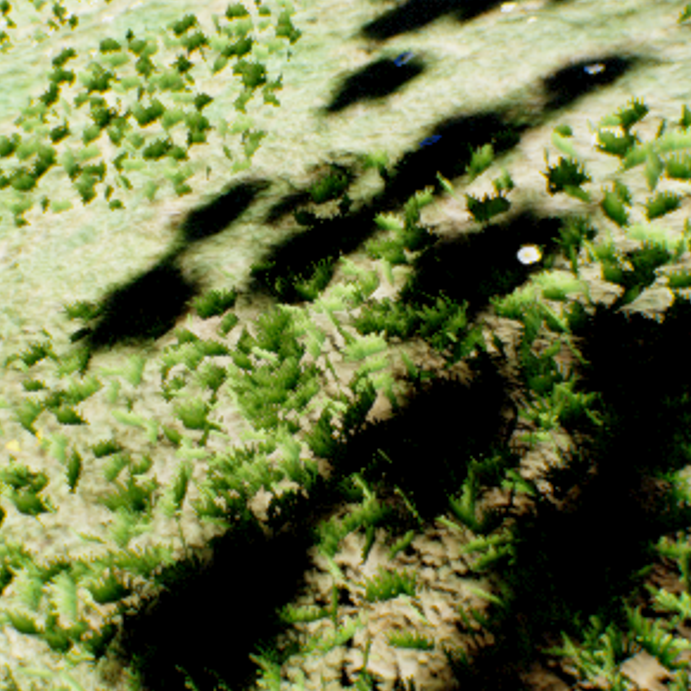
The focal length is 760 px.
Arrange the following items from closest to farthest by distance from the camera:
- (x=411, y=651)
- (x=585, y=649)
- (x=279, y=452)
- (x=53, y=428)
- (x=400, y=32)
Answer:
(x=585, y=649), (x=411, y=651), (x=279, y=452), (x=53, y=428), (x=400, y=32)

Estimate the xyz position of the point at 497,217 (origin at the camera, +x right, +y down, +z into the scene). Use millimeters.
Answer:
(416, -361, 2163)

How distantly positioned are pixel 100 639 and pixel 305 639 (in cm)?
44

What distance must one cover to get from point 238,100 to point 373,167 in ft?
3.06

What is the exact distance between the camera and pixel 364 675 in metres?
1.38

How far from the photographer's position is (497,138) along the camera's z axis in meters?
2.36

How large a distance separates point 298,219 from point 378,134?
502 mm

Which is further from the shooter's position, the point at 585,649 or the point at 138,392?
the point at 138,392

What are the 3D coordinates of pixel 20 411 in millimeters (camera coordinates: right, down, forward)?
(-987, 199, 2223)

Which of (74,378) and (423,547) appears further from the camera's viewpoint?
(74,378)

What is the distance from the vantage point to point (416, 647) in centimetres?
138

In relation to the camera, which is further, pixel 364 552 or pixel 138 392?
pixel 138 392

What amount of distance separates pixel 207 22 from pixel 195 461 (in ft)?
9.59

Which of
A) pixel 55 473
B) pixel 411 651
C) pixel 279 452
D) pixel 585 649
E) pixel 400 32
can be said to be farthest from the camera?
pixel 400 32

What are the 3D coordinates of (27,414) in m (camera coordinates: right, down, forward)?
(-0.93, 0.20, 2.15)

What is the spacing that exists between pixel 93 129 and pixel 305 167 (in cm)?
124

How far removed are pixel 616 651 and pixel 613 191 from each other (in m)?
1.20

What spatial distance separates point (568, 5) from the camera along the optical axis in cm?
291

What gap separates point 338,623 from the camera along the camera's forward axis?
1469mm

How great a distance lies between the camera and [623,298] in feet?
5.74

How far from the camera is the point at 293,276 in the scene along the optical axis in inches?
86.1

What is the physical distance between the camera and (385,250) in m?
2.17

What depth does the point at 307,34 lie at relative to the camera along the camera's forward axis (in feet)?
11.5
